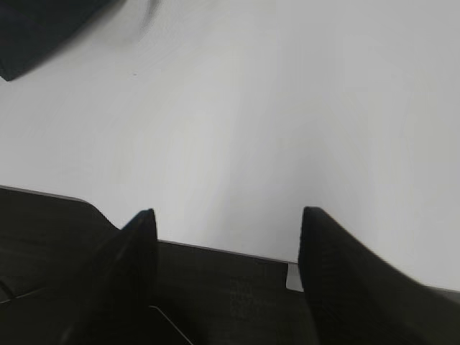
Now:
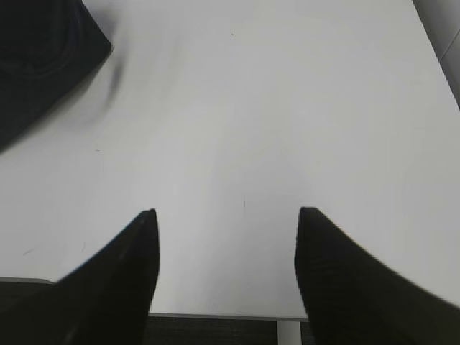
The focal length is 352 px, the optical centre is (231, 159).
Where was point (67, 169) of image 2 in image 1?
[101, 90]
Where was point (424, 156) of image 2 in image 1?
out of view
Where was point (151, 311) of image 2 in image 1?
[171, 238]
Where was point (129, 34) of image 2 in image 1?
out of view
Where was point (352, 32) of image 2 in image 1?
out of view
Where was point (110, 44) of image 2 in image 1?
out of view
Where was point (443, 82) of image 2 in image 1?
out of view
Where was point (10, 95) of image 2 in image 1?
[47, 6]
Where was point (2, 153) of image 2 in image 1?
[38, 65]
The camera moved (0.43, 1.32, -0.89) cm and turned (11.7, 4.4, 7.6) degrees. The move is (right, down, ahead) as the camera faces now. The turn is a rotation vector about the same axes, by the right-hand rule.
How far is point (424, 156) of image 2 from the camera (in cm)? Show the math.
Match in image 1: out of view, so can't triangulate
Estimated depth ≈ 40.8 cm
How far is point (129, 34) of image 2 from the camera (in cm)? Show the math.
Match in image 1: out of view, so can't triangulate
Estimated depth ≈ 50.7 cm
